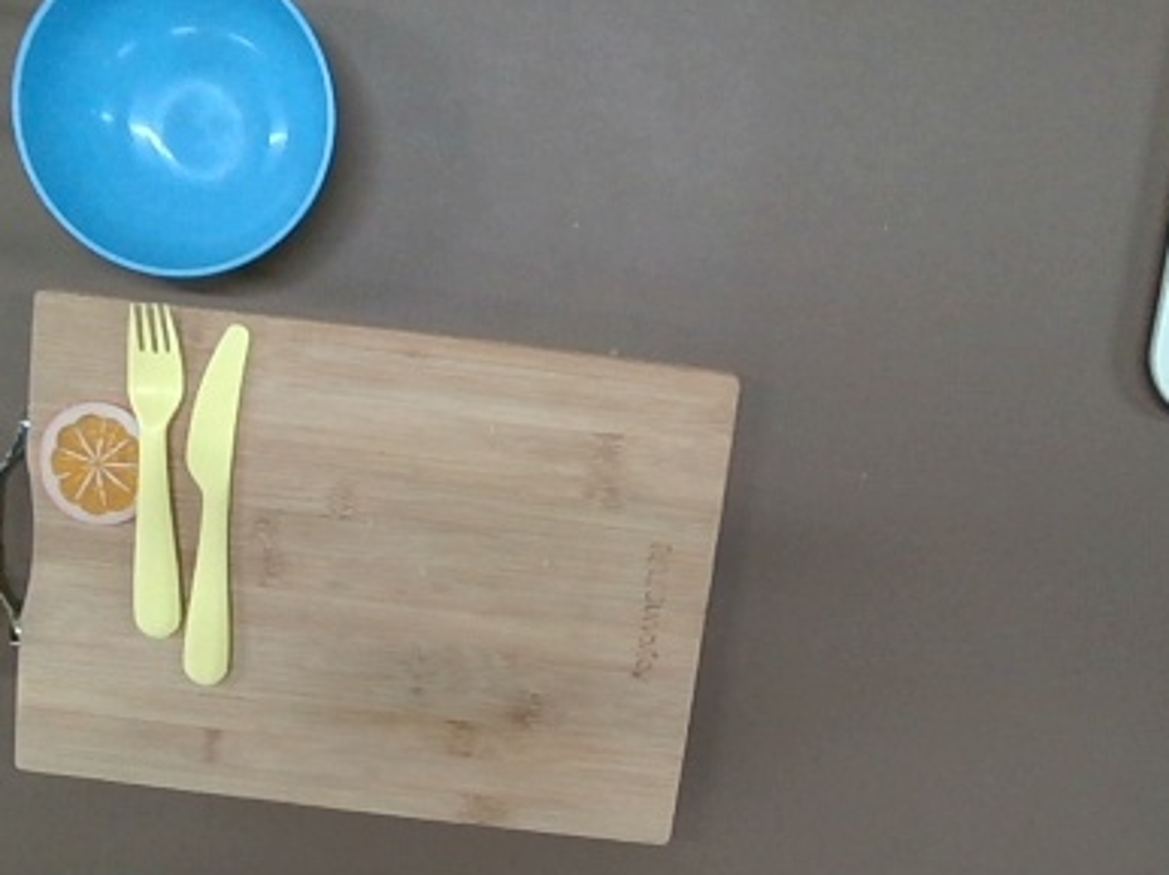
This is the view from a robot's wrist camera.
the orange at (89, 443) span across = 0.05 m
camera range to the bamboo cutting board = 0.56 m
